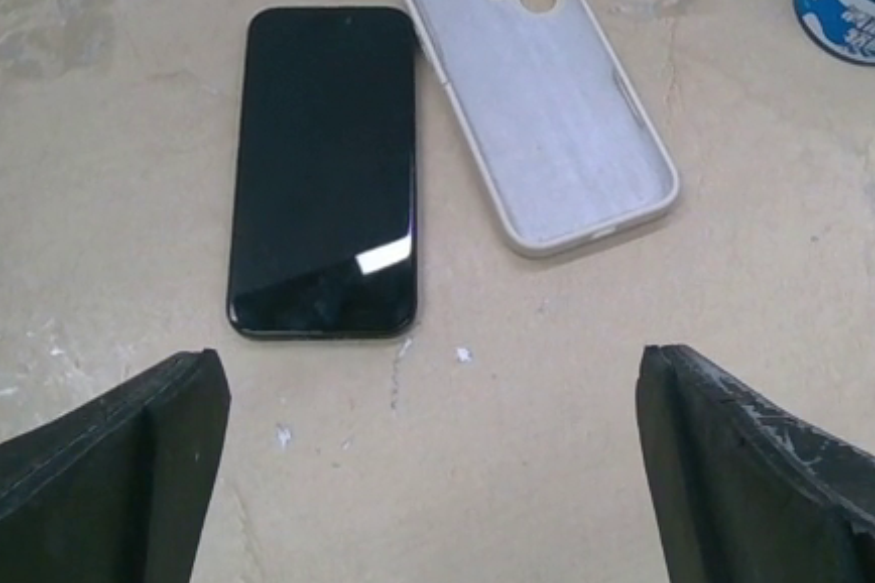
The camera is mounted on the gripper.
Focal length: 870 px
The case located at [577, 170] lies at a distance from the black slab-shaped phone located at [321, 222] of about 10.6 cm.
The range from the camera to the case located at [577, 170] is 35.8 cm.
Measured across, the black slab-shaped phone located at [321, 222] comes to 7.1 cm.
